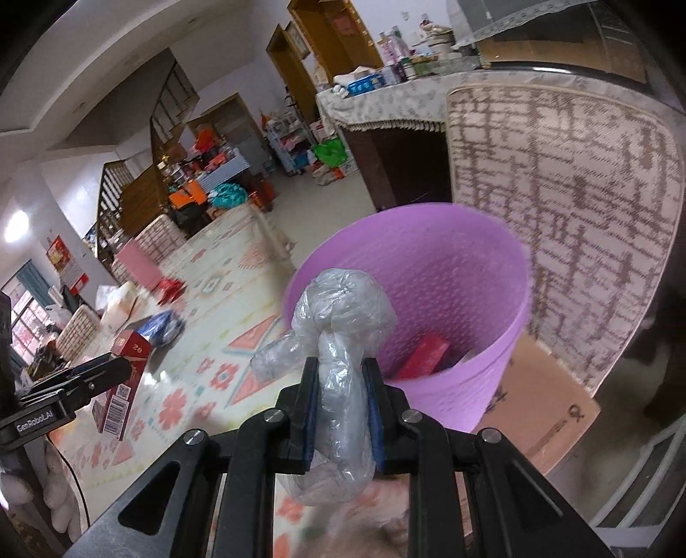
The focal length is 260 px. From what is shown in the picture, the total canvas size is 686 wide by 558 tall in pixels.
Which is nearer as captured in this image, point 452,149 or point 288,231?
point 452,149

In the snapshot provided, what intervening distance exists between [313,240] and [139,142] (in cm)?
458.5

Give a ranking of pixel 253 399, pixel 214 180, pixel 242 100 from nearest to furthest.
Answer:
pixel 253 399 → pixel 214 180 → pixel 242 100

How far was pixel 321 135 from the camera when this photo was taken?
122.04 inches

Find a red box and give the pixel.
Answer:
[422, 356]

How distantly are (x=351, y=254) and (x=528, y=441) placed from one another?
0.349m

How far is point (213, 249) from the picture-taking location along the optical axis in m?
0.533

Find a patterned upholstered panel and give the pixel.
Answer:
(578,193)

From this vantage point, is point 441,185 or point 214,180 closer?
point 441,185

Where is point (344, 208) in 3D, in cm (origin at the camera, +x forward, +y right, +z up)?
(221.7, 4.9, 76.9)

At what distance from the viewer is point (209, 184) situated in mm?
2550

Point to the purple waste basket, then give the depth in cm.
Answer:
(462, 301), 31.0 cm

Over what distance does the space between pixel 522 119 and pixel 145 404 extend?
25.28 inches

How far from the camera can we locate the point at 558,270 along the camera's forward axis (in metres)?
0.299

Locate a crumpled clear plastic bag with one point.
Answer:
(343, 344)

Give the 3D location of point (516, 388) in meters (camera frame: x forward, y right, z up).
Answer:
(0.310, 0.267, -0.137)

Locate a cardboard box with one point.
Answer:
(552, 408)

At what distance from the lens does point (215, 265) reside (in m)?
0.451

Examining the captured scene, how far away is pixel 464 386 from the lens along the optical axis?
0.140 m

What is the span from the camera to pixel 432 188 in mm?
1524

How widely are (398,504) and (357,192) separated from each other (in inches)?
98.16

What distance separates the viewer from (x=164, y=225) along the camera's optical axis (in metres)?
0.923
